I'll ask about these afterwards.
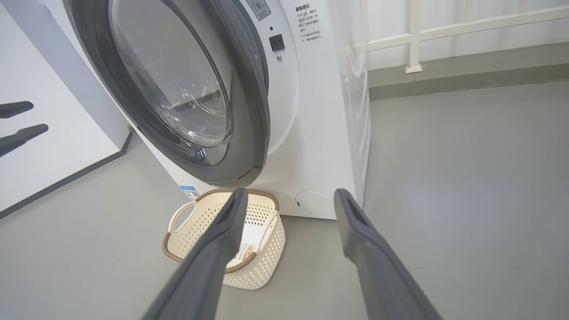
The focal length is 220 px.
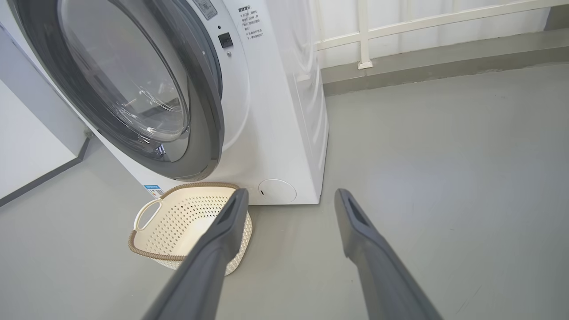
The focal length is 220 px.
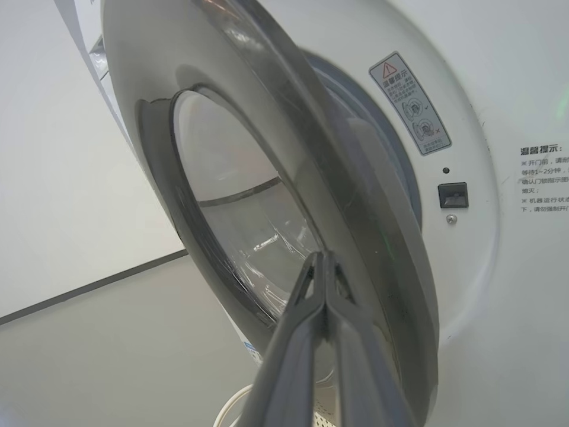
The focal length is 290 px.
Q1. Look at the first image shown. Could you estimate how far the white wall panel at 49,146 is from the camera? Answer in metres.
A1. roughly 1.393 m

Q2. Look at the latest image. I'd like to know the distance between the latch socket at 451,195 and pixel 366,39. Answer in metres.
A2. roughly 0.127 m

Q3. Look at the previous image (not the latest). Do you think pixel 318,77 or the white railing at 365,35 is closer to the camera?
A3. pixel 318,77

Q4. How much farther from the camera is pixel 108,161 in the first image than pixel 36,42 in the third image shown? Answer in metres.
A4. 0.229 m

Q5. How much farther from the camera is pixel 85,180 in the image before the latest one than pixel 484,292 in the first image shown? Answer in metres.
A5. 0.873 m

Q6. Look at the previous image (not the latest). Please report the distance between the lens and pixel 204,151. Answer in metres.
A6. roughly 0.390 m

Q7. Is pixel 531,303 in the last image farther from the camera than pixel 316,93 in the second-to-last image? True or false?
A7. false

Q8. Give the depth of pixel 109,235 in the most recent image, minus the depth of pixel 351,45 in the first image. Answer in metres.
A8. 1.297 m

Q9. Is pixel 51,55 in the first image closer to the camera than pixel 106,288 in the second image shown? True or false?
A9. false

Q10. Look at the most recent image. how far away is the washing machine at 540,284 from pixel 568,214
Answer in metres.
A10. roughly 0.055 m

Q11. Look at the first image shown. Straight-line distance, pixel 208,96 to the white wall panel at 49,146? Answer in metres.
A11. roughly 1.683 m

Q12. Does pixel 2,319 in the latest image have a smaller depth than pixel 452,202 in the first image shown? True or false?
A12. false

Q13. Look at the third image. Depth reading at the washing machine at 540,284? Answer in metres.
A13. roughly 0.178 m

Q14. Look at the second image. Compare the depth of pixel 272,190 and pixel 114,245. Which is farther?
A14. pixel 114,245

